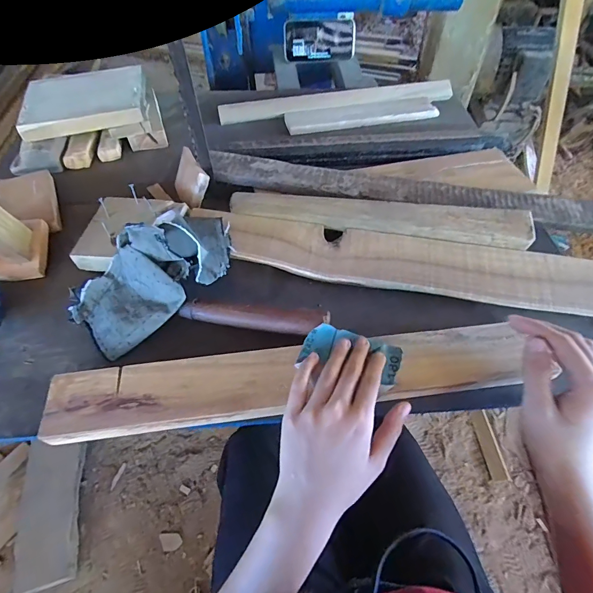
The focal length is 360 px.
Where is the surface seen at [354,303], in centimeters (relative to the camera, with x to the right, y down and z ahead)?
(6.7, 0.8, 41.8)

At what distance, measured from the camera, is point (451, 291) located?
416mm

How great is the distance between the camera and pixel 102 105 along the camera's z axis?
55.5cm

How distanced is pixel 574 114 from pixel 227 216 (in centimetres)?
194.2

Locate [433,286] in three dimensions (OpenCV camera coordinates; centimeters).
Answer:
(15.7, -1.2, 41.8)

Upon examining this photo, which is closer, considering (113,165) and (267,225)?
(267,225)

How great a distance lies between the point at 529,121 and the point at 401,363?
4.711 feet

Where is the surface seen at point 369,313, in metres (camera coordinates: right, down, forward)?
(0.083, 0.019, 0.414)

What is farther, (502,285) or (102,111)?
(102,111)

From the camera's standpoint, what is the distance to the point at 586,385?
28.0cm

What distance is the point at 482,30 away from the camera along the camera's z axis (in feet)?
3.41

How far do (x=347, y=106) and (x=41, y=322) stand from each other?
1.904ft

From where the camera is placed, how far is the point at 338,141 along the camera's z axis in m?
0.57

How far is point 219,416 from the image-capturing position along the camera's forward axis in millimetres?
326

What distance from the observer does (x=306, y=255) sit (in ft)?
1.41

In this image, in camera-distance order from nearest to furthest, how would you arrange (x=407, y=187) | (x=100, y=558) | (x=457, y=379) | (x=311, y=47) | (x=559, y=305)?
(x=457, y=379) < (x=559, y=305) < (x=407, y=187) < (x=311, y=47) < (x=100, y=558)

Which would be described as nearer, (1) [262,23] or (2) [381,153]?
(2) [381,153]

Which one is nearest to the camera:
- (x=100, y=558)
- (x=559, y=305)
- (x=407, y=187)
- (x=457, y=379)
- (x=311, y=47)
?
(x=457, y=379)

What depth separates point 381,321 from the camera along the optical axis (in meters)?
0.41

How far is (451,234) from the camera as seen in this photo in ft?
1.43

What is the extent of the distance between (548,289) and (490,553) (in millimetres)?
852

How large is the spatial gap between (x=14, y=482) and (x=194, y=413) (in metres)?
1.00

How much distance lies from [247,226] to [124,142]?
0.30 metres
